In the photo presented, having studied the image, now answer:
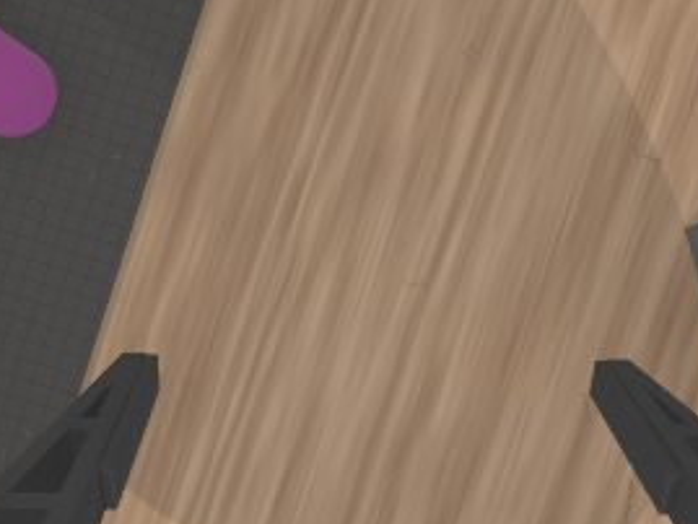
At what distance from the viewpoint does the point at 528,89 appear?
0.613 ft

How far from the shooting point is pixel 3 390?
2.603 ft

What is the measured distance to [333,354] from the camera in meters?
0.19

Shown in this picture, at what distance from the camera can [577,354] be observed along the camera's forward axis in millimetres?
191

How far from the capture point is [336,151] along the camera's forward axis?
0.18 m

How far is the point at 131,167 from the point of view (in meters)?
0.79
